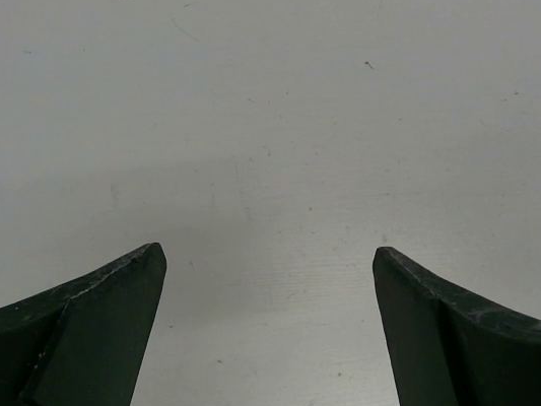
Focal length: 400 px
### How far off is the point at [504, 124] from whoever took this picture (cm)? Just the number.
38.0

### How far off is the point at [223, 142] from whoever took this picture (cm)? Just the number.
37.0

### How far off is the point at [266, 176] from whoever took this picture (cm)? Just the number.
36.0

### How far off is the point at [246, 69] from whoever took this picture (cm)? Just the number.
39.5

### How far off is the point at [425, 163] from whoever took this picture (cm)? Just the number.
36.6

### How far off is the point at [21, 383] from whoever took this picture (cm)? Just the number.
7.2

